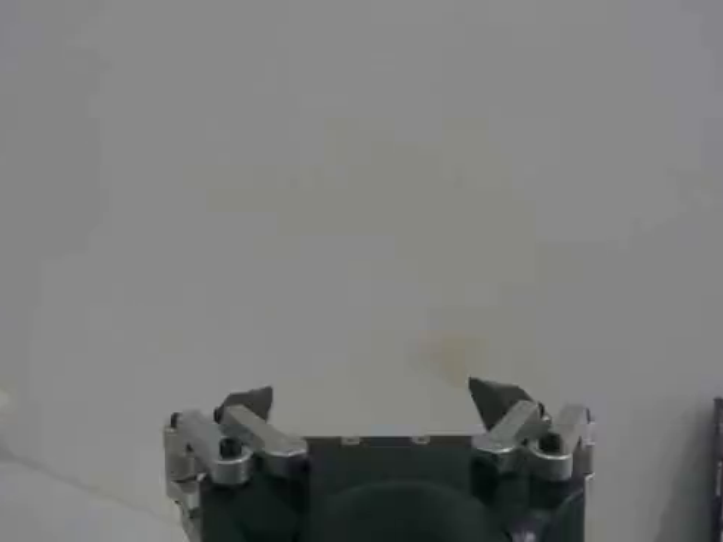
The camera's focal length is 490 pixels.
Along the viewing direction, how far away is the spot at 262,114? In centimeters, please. 61.2 centimeters
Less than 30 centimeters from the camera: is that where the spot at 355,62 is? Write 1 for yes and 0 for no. 0
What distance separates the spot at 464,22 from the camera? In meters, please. 0.601 meters
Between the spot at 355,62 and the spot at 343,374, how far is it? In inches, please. 15.3 inches
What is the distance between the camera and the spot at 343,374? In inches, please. 24.3 inches
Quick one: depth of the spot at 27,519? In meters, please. 0.492 meters
